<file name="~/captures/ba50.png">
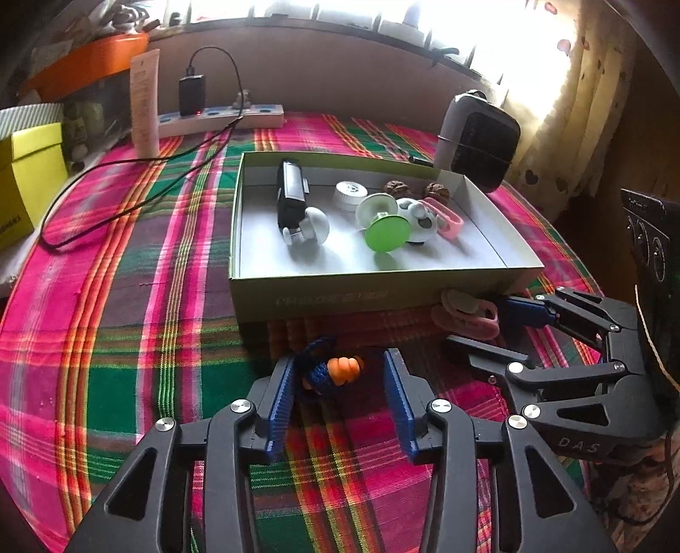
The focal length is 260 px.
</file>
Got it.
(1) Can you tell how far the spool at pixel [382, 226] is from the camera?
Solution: ~16.9 cm
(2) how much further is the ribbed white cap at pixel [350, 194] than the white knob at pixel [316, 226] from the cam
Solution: ~3.5 cm
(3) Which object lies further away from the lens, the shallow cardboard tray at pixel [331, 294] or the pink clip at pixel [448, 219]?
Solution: The pink clip
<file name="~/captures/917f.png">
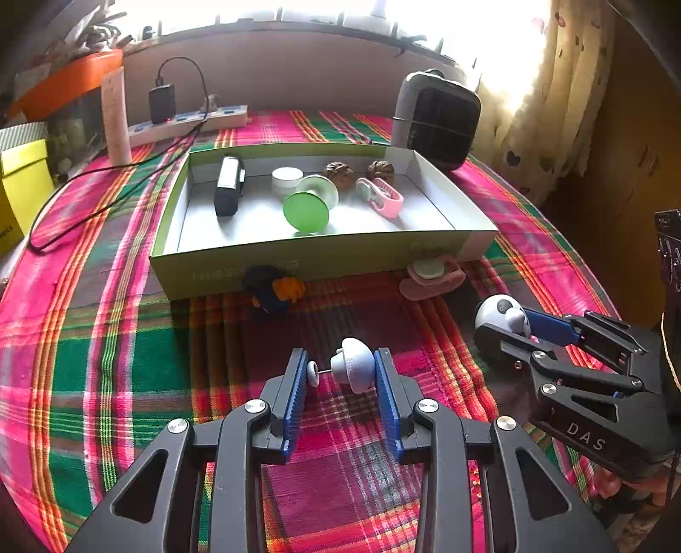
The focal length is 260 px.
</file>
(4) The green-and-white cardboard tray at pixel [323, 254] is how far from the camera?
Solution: ~14.5 cm
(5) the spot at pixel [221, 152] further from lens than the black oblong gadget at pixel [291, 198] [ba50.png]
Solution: Yes
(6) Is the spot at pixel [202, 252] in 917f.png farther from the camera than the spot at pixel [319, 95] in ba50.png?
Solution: No
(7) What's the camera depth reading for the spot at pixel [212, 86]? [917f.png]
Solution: ~38.9 cm
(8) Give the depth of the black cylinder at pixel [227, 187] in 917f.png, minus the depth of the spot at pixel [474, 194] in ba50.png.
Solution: -7.7 cm
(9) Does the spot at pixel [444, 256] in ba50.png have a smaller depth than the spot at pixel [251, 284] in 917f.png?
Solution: No
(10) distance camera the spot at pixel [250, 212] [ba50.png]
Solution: ~18.9 cm
